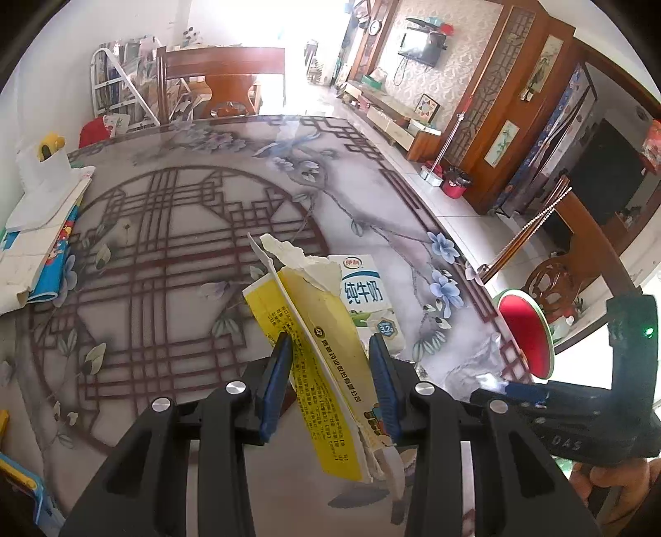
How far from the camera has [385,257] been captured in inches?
13.13

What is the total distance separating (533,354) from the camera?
0.483m

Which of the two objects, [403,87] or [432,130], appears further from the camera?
[403,87]

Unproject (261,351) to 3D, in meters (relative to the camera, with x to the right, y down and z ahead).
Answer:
(-0.065, 0.068, 0.224)

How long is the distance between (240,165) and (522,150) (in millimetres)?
2356

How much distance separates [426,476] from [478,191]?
8.422 feet

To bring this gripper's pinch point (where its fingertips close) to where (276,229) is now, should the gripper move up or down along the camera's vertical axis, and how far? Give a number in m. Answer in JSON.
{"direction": "up", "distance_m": 0.098}

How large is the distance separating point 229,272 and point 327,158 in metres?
0.317

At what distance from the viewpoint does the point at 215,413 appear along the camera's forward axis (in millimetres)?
63

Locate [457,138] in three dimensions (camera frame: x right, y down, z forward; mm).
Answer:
(1243, -1387, 2006)

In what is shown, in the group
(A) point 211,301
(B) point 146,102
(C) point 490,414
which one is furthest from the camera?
(B) point 146,102

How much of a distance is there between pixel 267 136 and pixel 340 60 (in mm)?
4754

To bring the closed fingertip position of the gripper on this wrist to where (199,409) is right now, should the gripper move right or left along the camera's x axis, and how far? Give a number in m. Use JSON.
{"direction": "left", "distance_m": 0.042}

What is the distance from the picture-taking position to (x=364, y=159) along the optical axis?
19.50 inches

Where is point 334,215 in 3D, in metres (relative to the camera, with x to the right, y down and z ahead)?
(0.005, -0.091, 0.359)

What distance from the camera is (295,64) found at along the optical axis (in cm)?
47.1

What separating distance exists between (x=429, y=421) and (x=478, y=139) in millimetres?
2573

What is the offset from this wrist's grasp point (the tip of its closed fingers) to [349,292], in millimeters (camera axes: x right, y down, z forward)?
(18, -22, 108)

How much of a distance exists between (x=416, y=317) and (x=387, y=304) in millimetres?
71

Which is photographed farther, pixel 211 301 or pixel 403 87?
pixel 403 87

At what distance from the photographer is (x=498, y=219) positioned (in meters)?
2.194

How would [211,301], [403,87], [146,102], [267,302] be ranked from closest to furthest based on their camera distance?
1. [267,302]
2. [211,301]
3. [146,102]
4. [403,87]

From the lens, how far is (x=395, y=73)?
2.511 meters

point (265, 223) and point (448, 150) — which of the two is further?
point (448, 150)

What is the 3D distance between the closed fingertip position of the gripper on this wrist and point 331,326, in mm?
16

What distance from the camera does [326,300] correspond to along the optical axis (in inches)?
4.83

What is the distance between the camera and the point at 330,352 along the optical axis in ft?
0.379
